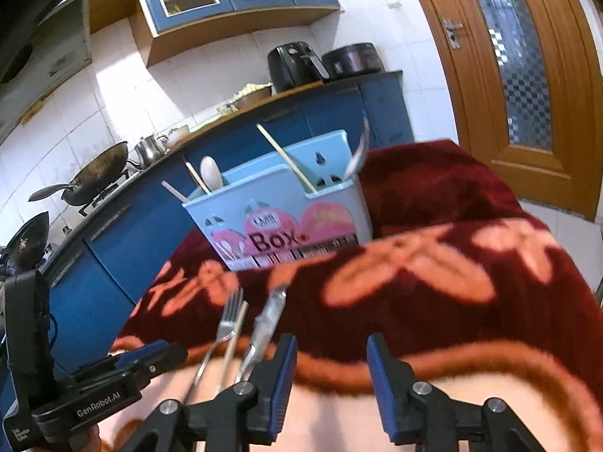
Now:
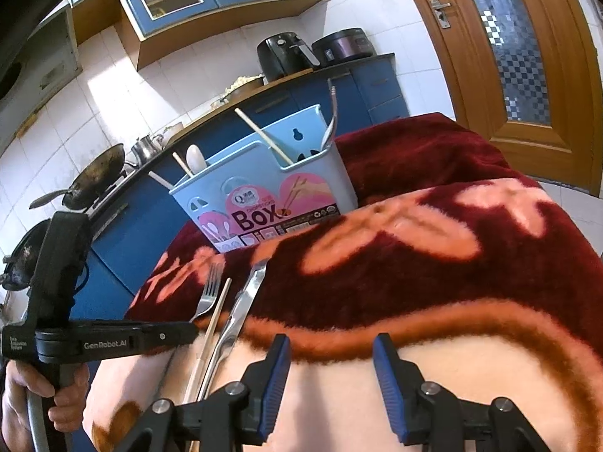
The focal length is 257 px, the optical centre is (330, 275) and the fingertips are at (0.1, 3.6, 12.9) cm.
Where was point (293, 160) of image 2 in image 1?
[314, 185]
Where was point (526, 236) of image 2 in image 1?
[535, 281]
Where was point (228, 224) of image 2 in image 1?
[244, 244]
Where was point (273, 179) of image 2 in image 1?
[297, 205]
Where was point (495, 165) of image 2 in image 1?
[507, 204]
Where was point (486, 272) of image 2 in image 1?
[500, 315]
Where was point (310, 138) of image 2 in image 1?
[332, 164]
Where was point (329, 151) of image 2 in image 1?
[353, 182]
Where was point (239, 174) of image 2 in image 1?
[261, 197]
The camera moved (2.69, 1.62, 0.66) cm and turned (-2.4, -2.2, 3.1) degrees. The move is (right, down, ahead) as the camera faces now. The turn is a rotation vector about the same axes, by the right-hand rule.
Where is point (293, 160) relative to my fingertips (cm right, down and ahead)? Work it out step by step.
Match in image 1: (314, 185)
Lens distortion: too large to triangulate
Estimated depth ≈ 26.8 cm
Right of the camera ≈ -4.2 cm
Down from the camera ≈ -13.1 cm
From the fingertips = (right, down, depth) - fingertips = (-4.2, -13.1, 26.8) - (0.1, 3.6, 12.9) = (-4.3, -16.7, 13.9) cm
Between the fingers? no
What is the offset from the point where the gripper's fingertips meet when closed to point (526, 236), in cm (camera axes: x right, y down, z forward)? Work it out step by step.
Match in image 1: (535, 281)
Lens distortion: too large to triangulate
Estimated depth ≈ 13.5 cm
Right of the camera ≈ 13.3 cm
Down from the camera ≈ -2.7 cm
From the fingertips = (right, down, depth) - fingertips = (13.3, -2.7, 13.5) - (0.1, 3.6, 12.9) = (13.2, -6.3, 0.6) cm
Between the fingers? no
